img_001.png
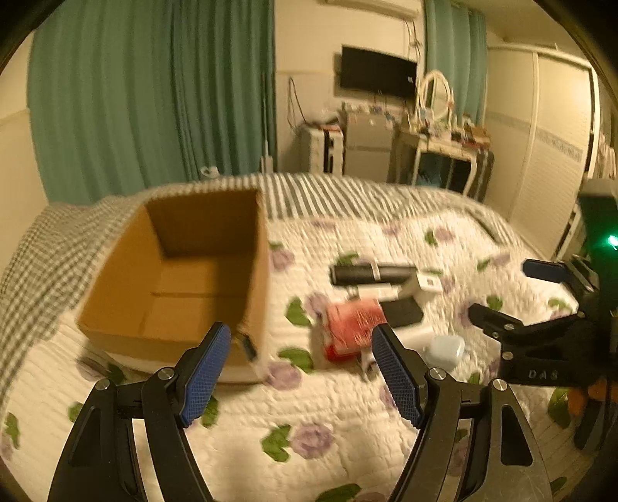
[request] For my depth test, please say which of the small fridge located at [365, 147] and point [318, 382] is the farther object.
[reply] small fridge located at [365, 147]
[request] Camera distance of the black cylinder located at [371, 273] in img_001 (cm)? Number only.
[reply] 35.1
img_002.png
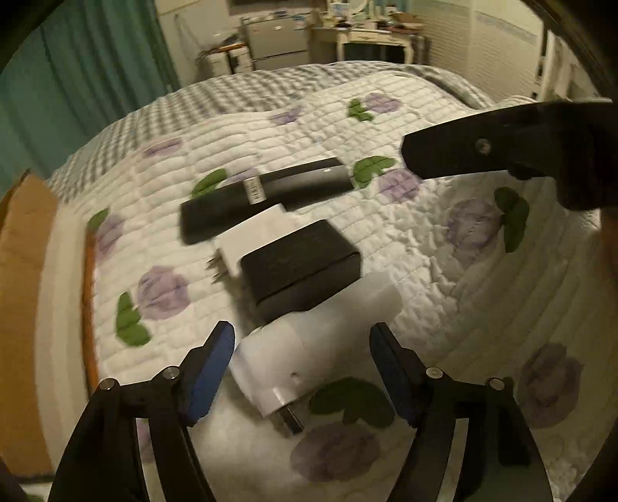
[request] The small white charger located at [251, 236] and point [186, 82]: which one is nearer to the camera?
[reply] small white charger located at [251, 236]
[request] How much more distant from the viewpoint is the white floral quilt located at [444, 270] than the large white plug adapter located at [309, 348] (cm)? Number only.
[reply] 2.6
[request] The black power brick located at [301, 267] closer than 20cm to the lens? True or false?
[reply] true
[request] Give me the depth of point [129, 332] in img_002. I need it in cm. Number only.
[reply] 13.7
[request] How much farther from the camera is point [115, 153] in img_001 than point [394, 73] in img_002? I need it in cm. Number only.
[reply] 70.5
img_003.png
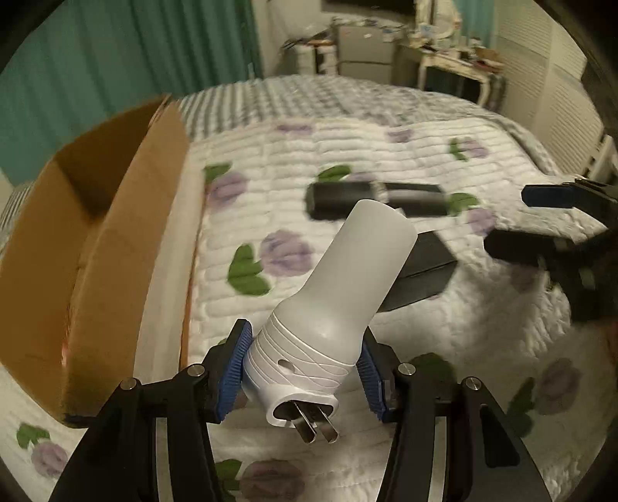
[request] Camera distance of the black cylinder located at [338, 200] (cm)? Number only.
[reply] 21.1
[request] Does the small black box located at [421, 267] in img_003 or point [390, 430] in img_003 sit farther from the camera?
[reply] small black box located at [421, 267] in img_003
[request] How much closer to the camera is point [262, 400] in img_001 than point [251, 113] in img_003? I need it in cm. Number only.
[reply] 3.9
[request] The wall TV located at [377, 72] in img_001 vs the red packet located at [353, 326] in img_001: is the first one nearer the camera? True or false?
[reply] false
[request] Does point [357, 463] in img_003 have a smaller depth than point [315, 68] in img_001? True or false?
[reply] true
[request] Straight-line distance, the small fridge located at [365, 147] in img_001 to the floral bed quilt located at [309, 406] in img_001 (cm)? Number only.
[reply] 189.0
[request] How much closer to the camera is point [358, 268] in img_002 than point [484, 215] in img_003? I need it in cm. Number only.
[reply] 7.0
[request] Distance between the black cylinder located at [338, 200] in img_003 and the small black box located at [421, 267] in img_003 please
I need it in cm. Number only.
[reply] 9.8
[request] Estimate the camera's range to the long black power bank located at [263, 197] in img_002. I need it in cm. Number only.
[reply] 17.8
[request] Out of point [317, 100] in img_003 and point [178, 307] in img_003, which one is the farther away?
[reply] point [317, 100] in img_003
